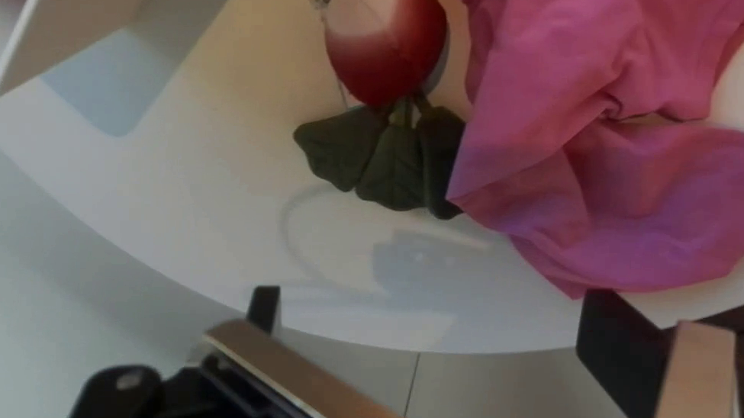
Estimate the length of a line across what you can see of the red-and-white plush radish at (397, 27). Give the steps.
Real size ≈ 8.4 cm
Edge pixels: (327, 55), (444, 10)
Size in the image = √((444 − 327)² + (55 − 10)²) = 125 px
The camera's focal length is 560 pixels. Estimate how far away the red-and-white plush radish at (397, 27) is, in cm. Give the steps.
Depth = focal length × real size ÷ size in the image = 560 × 8.4 ÷ 125 = 37.6 cm
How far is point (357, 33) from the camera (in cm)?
38.1
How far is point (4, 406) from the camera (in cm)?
62.3
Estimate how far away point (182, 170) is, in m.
0.515
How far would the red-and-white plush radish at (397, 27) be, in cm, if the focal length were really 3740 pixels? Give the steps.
Depth = focal length × real size ÷ size in the image = 3740 × 8.4 ÷ 125 = 251.3 cm
